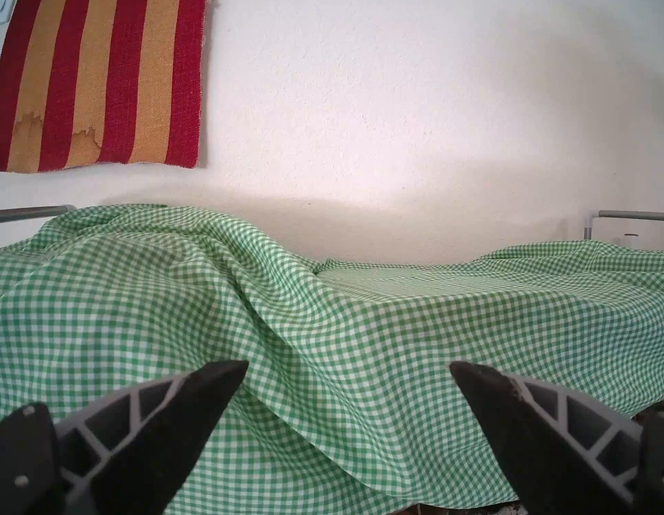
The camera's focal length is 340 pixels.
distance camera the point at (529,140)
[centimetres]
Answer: The depth is 57.5 cm.
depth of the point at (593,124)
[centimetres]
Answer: Looks like 59.9 cm.
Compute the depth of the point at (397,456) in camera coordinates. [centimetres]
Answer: The point at (397,456) sits about 18.5 cm away.
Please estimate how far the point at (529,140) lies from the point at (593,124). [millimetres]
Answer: ~182 mm
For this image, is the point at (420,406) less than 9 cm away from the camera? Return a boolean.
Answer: false
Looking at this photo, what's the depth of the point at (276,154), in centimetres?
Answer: That's 50.5 cm.
